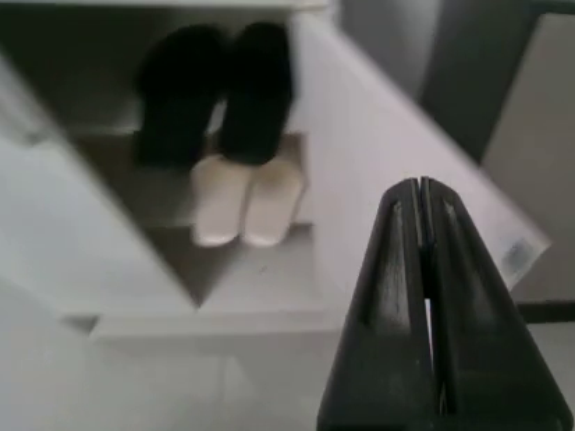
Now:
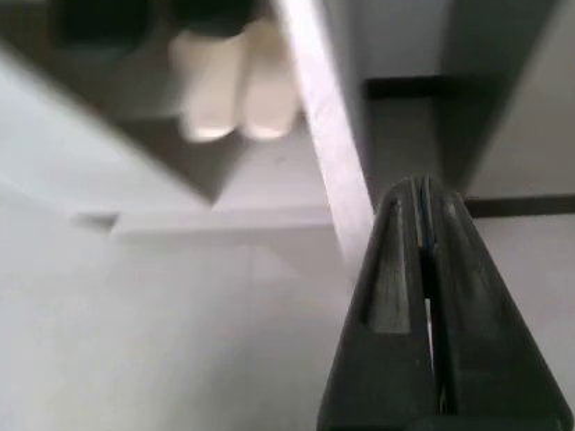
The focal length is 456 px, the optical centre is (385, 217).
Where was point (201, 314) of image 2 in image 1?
[170, 418]
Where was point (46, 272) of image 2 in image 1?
[16, 375]
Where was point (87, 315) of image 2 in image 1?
[50, 421]
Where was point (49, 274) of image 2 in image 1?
[18, 377]
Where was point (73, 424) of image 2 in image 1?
out of view
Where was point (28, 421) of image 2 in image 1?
out of view
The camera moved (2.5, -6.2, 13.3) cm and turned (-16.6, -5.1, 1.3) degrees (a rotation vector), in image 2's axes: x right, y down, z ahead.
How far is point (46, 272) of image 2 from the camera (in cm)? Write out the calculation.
Match in image 1: (16, 375)
Lens distortion: small
With the camera's turn undone = (16, 375) rotated by (16.6, 5.1, -1.3) degrees = (98, 239)
Parallax in x = 98 - 46 = 52 px
Pixels from centre = 98 - 385 = -287 px
Depth = (focal length * move right - pixels from centre * move ahead) / parallax = (456 * 2.5 - (-287) * 13.3) / 52 = (1140 - (-3817.1)) / 52 = 4957.1 / 52 = 95.3 cm
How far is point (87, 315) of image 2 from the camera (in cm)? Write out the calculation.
Match in image 1: (50, 421)
Lens distortion: small
With the camera's turn undone = (50, 421) rotated by (16.6, 5.1, -1.3) degrees = (134, 276)
Parallax in x = 134 - 87 = 47 px
Pixels from centre = 134 - 385 = -251 px
Depth = (focal length * move right - pixels from centre * move ahead) / parallax = (456 * 2.5 - (-251) * 13.3) / 47 = (1140 - (-3338.3)) / 47 = 4478.3 / 47 = 95.3 cm
